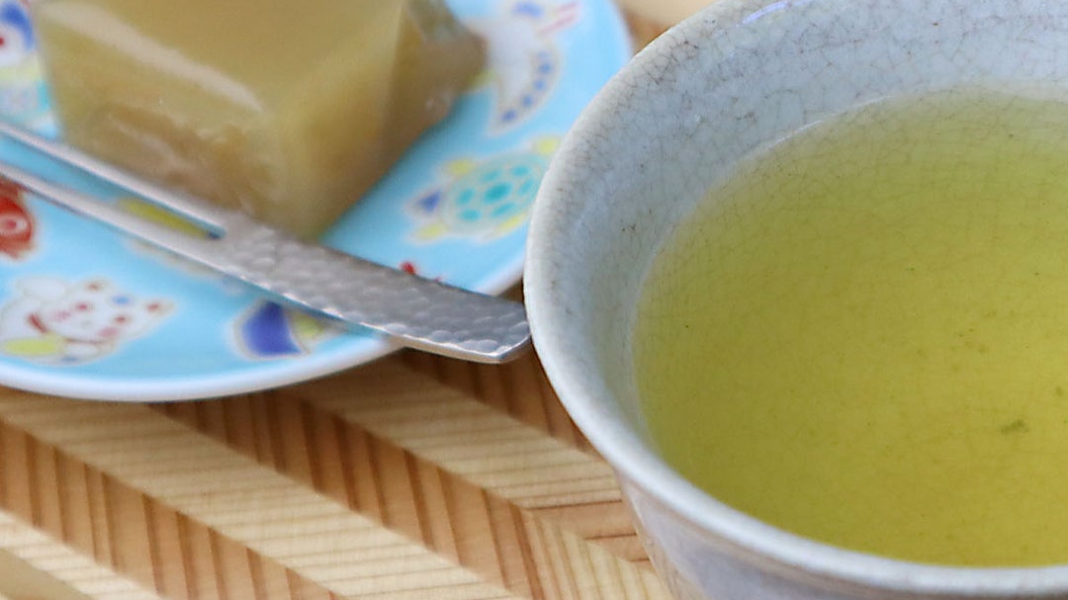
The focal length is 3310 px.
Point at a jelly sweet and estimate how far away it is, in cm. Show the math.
Pixel: (254, 51)
Edge pixels: (37, 30), (479, 69)
Apparent size = √((479 − 37)² + (69 − 30)²) = 444 px
Actual size ≈ 6.4 cm
Distance from the camera = focal length × actual size ÷ apparent size = 3310 × 6.4 ÷ 444 = 47.7 cm
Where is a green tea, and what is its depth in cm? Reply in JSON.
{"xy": [1010, 333], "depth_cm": 38.9}
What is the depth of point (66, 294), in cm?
45.3
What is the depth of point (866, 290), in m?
0.395
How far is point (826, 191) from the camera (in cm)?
40.2
